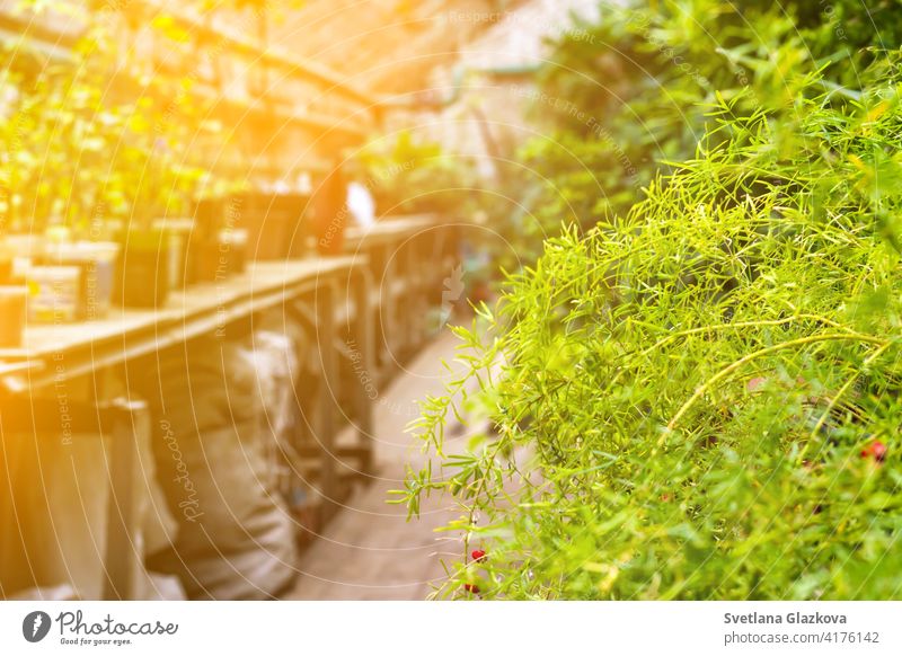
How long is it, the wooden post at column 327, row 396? The object referred to as the wooden post at column 327, row 396 is roughly 2.5 feet long.
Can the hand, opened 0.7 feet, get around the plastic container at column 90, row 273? Yep
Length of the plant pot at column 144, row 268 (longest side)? The actual length of the plant pot at column 144, row 268 is close to 0.6 feet.
